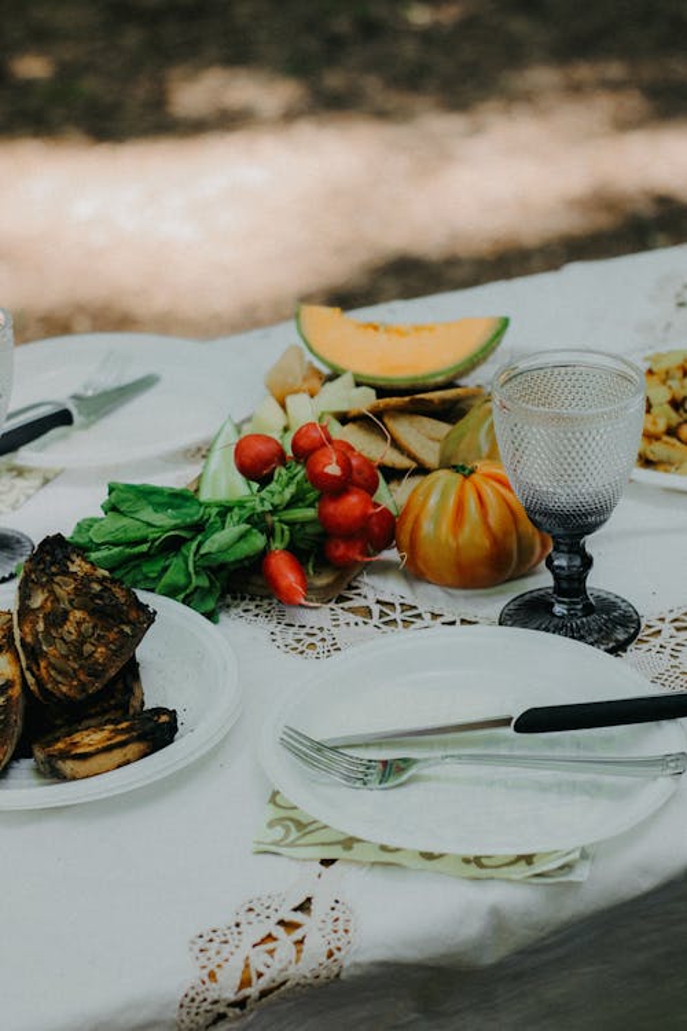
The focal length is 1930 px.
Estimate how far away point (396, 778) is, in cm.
99.2
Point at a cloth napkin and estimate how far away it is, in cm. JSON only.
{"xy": [352, 848], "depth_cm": 97.1}
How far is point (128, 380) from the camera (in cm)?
149.9
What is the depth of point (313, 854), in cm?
97.2
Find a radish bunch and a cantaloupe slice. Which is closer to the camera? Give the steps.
Radish bunch: at (334, 502), depth: about 118.8 cm
Cantaloupe slice: at (397, 345), depth: about 141.8 cm
Depths: 118.8 < 141.8
Closer to the camera: radish bunch
